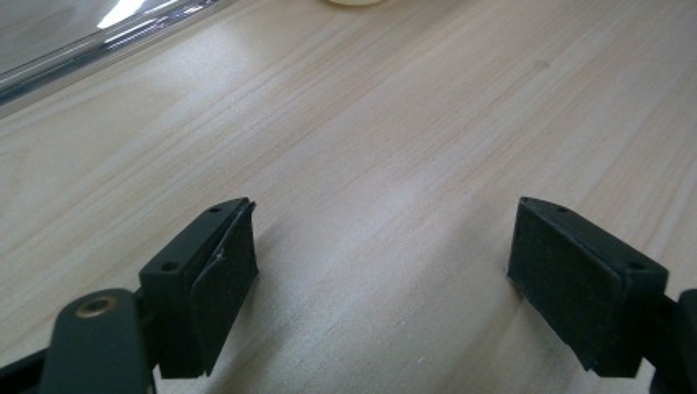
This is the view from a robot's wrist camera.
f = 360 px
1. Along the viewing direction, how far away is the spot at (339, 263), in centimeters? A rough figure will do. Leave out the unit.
10
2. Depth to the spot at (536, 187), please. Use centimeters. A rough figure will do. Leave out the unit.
12
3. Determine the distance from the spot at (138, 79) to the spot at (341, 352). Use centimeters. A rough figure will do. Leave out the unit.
13
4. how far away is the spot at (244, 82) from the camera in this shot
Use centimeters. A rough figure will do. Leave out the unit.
14
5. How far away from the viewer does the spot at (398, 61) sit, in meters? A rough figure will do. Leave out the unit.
0.15
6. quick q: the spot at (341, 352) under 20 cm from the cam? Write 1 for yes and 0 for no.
1
